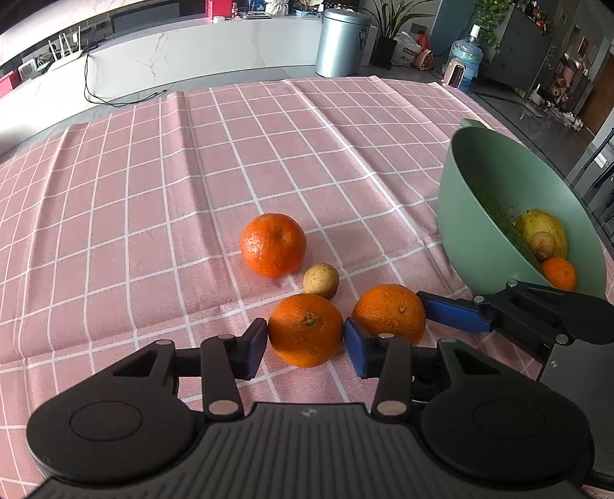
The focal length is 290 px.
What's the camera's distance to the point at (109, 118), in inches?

11.5 inches

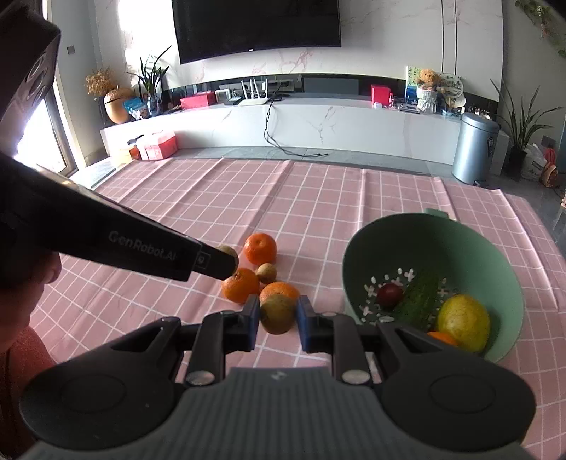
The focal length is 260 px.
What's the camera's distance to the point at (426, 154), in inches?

57.5 inches

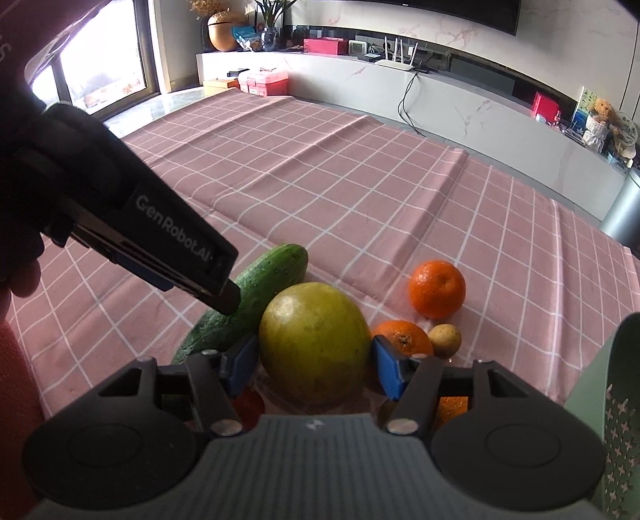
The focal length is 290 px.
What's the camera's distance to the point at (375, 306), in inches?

8.6 inches

